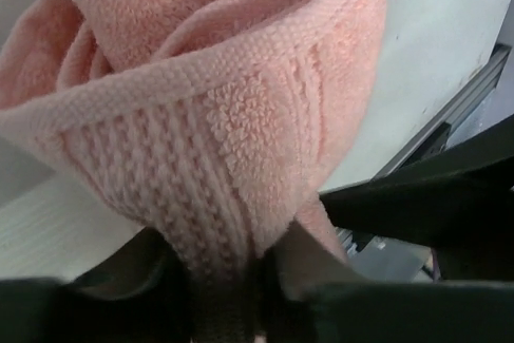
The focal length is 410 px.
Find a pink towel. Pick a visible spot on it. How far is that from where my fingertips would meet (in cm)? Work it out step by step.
Where the fingertips would meet: at (235, 186), depth ~ 14.8 cm
Pink towel: at (191, 75), depth ~ 7.5 cm
Forward = object depth - fingertip depth = 7.5 - 14.8 = -7.3 cm
Right of the fingertips ~ -0.4 cm
Down from the fingertips ~ -3.2 cm
Distance = sqrt(forward**2 + right**2 + down**2) = sqrt((-7.3)**2 + (-0.4)**2 + (-3.2)**2) = 8.0 cm
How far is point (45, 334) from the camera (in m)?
0.04
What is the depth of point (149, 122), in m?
0.08
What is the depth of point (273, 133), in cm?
8.3
